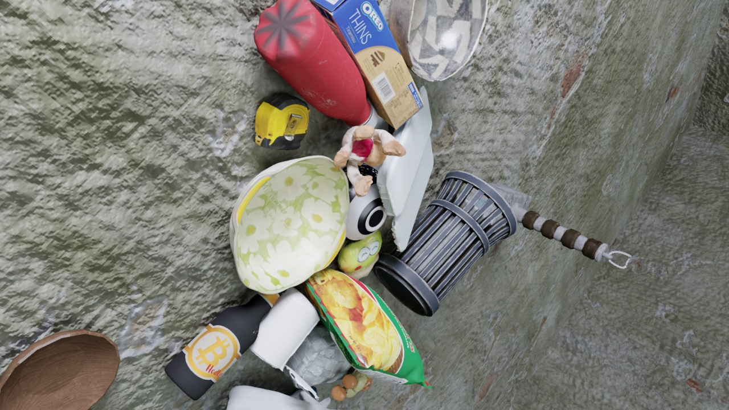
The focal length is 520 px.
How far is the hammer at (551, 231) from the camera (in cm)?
107.2
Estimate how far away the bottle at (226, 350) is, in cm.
68.9
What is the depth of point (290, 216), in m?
0.64
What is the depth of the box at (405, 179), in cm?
81.1
